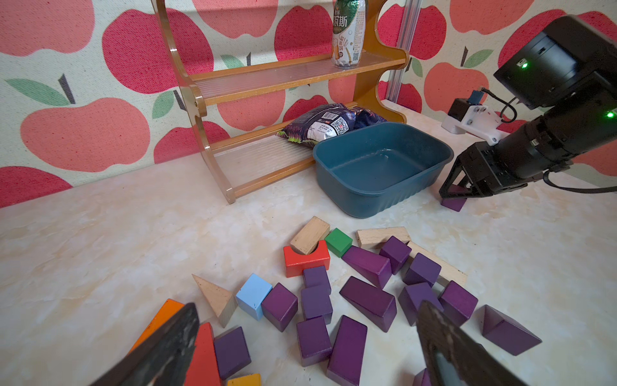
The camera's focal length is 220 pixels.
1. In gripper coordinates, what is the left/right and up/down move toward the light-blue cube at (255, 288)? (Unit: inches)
2.2 in to the left, 4.6 in down
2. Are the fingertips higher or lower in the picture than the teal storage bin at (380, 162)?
Lower
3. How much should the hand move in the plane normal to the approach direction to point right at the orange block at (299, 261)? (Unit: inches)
0.3 in to the left, 4.4 in down
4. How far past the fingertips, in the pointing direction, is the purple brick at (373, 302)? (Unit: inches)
4.0 in
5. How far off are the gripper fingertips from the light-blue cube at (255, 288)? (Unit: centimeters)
16.8 cm
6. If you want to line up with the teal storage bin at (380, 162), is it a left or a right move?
Right
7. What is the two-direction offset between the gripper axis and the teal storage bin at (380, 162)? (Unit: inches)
6.4 in to the right, 3.0 in down
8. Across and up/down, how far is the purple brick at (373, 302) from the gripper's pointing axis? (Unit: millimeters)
78 mm to the right, 130 mm down
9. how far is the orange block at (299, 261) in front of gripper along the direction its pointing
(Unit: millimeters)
141 mm
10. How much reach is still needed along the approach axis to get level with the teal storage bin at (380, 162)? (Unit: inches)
14.8 in
